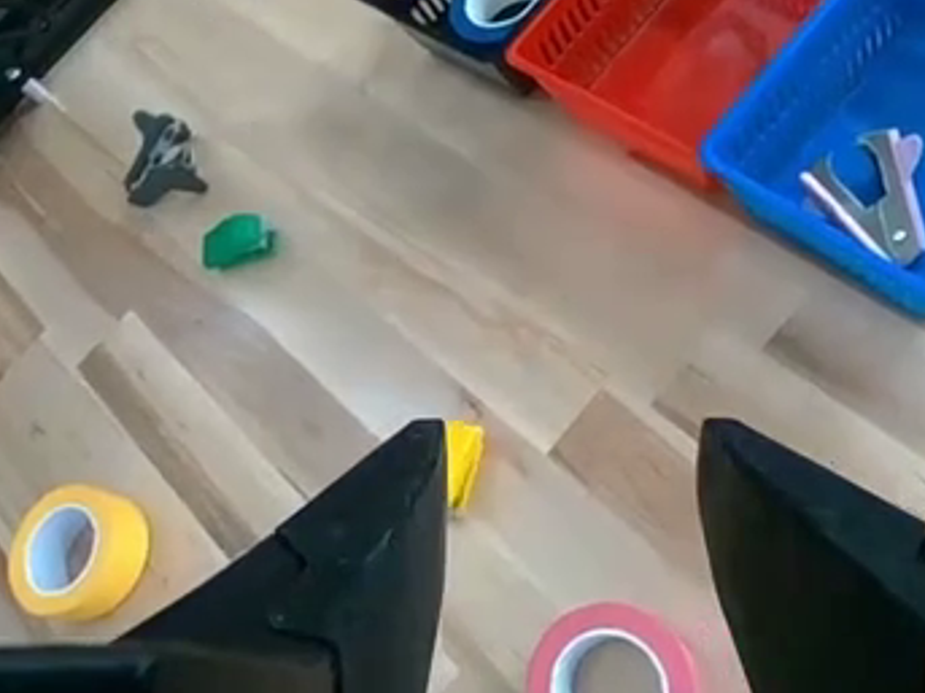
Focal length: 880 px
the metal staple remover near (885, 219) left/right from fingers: right by 0.145 meters
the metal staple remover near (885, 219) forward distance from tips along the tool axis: 0.249 meters
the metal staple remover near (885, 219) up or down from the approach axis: down
